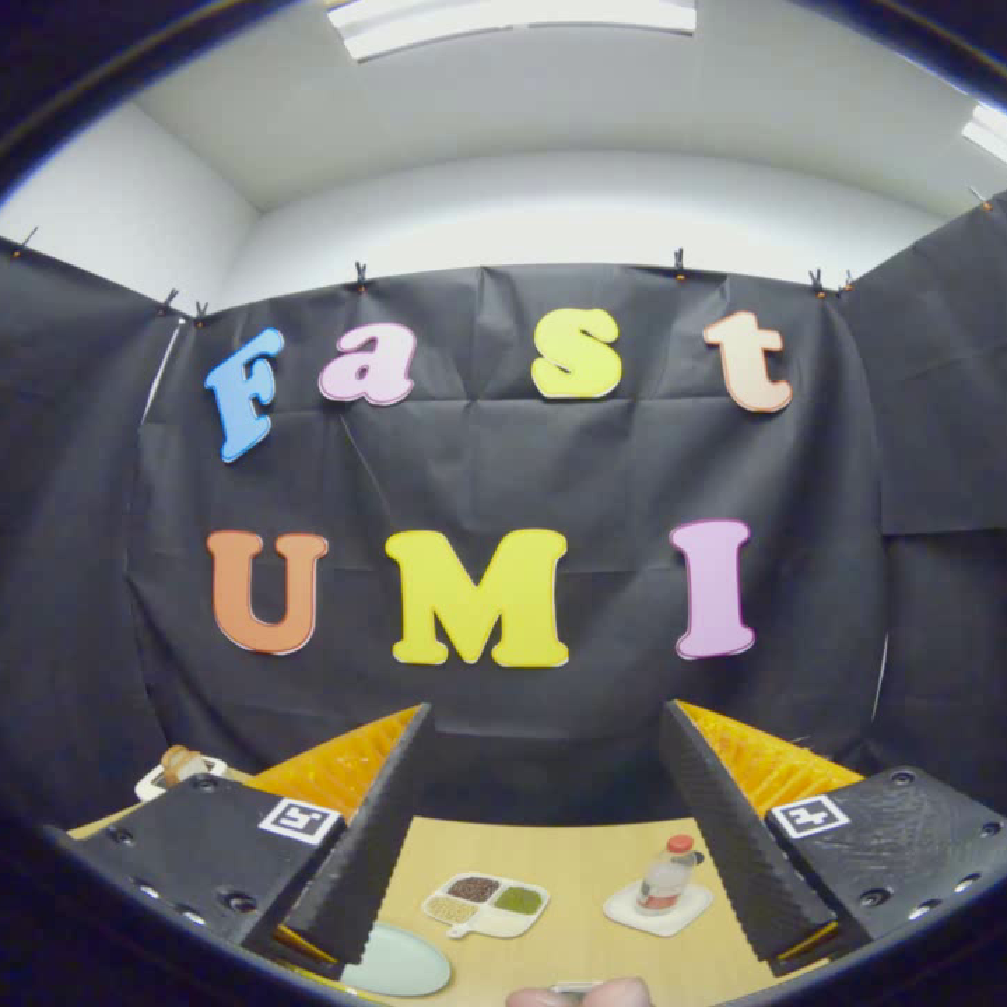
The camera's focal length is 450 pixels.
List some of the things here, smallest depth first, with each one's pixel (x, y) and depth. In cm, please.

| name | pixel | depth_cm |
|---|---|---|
| orange letter | [232, 551] | 80.5 |
| yellow letter | [518, 583] | 82.4 |
| pink letter | [709, 548] | 82.6 |
| pink letter | [743, 346] | 88.1 |
| blue letter | [242, 381] | 88.2 |
| pink letter | [379, 375] | 89.6 |
| yellow letter | [575, 361] | 90.5 |

